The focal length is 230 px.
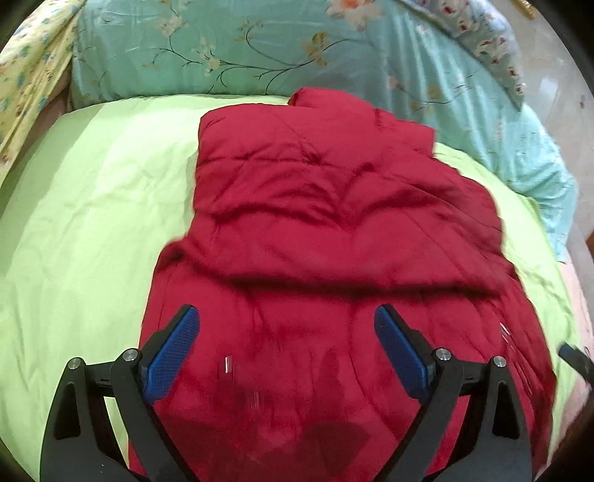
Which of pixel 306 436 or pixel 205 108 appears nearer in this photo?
pixel 306 436

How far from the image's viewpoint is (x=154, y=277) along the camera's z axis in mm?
173

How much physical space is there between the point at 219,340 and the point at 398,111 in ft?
1.641

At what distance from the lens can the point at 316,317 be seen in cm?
16.0

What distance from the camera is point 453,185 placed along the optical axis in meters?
0.202

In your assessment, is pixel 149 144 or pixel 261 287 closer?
pixel 261 287

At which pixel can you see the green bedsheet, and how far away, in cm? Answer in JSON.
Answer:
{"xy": [92, 208], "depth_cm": 20.3}

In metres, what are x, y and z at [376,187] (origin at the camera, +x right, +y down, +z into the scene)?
(0.075, -0.047, 0.177)

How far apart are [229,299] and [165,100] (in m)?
0.398

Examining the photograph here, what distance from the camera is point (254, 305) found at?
16.1 centimetres

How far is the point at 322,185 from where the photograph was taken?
6.62 inches

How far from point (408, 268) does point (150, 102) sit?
18.98 inches

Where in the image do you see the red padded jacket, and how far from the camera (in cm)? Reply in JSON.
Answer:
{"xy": [334, 230], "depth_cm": 16.9}

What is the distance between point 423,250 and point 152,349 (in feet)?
0.660

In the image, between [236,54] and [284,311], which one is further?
[236,54]

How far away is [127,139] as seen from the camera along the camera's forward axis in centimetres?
26.3

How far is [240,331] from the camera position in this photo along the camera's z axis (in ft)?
0.482

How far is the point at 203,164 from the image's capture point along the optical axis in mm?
183

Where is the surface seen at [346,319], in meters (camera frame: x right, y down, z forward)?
(0.046, 0.058, 0.163)
